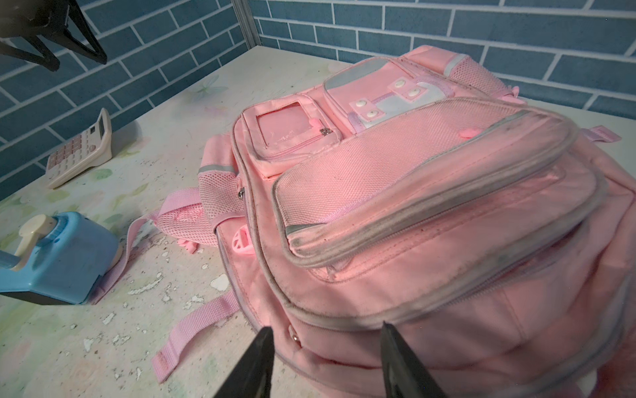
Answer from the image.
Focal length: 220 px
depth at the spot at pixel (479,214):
15.0 cm
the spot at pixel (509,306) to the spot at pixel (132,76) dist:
76.8 cm
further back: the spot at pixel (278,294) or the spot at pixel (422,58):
the spot at pixel (422,58)
